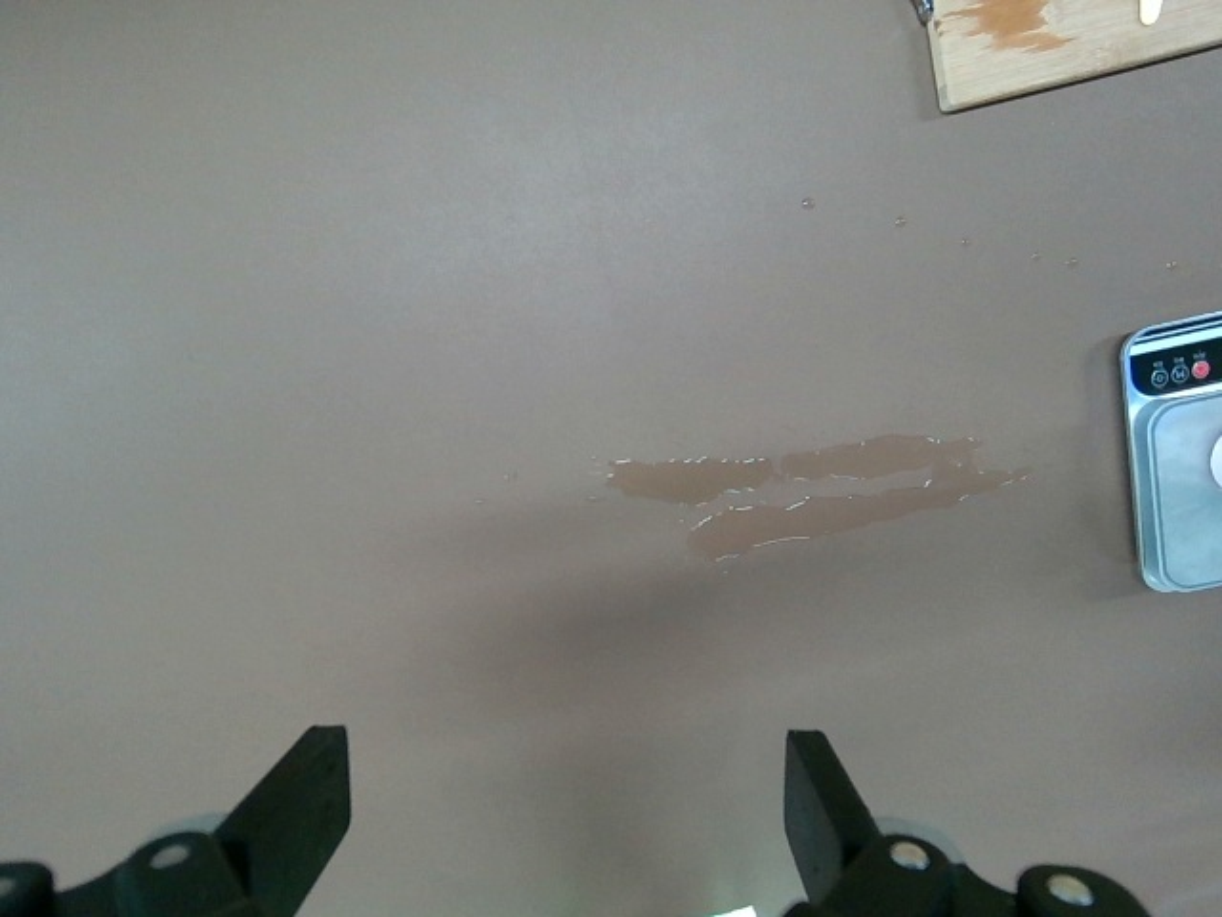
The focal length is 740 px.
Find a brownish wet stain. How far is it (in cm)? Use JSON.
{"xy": [694, 482], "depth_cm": 56.6}
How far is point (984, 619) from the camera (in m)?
0.59
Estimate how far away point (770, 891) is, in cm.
63.6
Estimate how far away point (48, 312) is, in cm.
54.4
